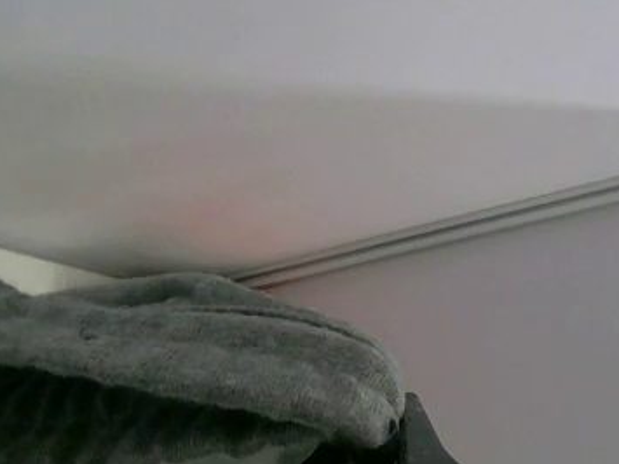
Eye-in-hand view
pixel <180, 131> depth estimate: 553 mm.
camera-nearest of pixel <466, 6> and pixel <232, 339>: Pixel <232, 339>.
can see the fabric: 1.
